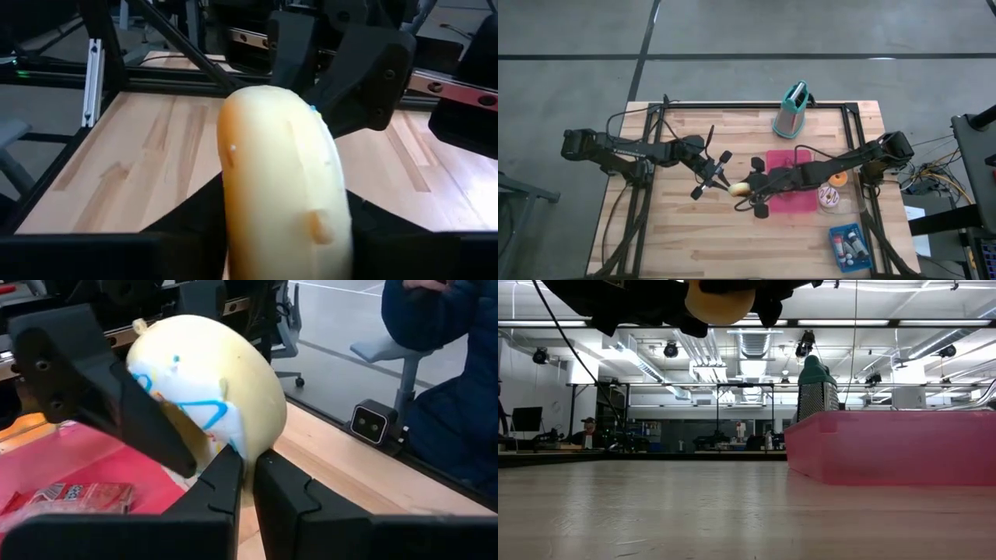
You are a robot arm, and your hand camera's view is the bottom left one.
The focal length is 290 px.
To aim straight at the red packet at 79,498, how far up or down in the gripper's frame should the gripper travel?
Down 16.2 centimetres
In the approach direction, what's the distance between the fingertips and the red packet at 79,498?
~17.7 centimetres
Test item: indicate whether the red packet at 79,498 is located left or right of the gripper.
Left
